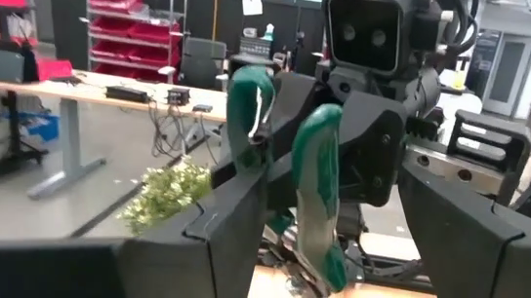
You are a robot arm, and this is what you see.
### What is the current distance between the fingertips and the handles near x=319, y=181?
approx 0.019 m

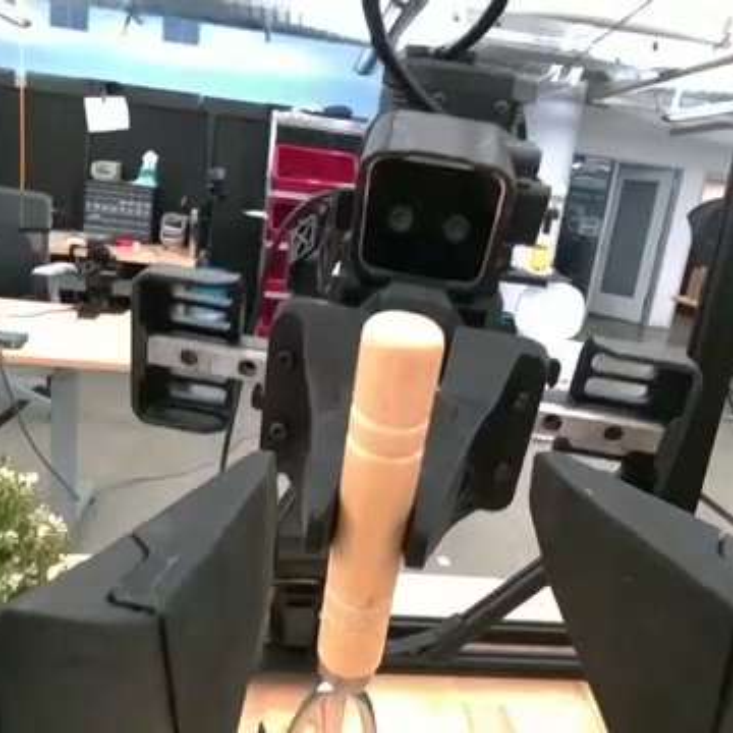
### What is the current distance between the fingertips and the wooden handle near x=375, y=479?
approx 0.029 m

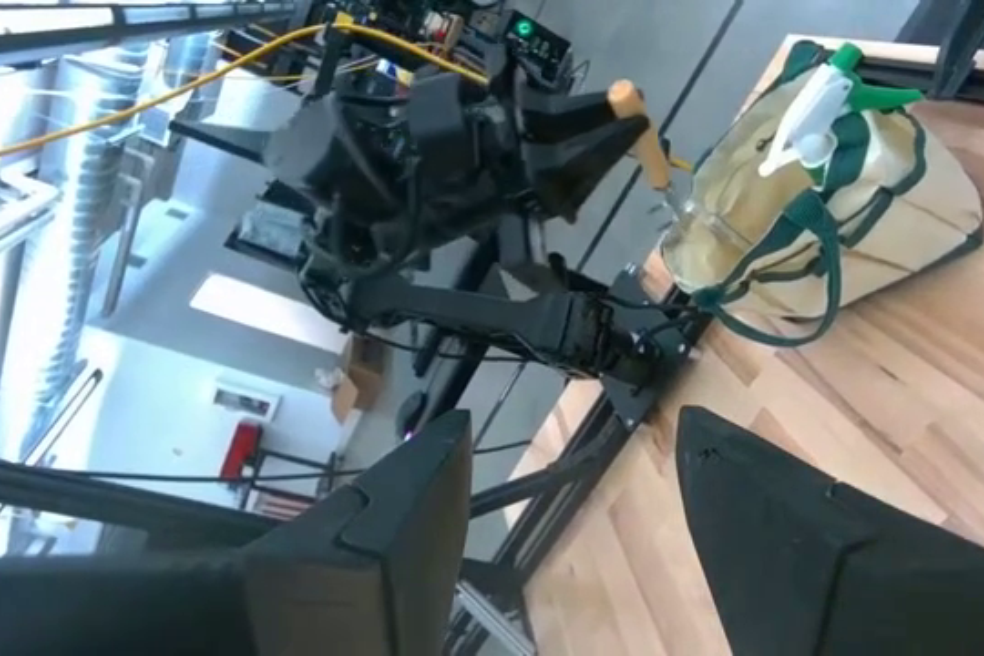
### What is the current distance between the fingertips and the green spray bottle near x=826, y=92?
approx 0.370 m

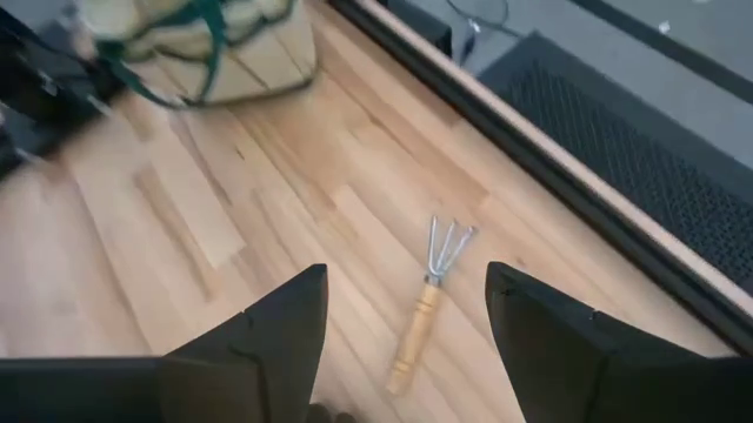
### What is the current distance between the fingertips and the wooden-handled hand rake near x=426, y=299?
approx 0.212 m

